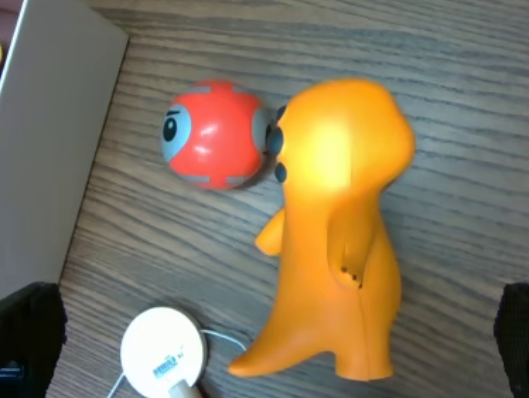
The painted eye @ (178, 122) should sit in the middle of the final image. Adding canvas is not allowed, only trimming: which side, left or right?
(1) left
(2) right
2
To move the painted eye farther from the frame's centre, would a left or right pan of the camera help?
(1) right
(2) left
1
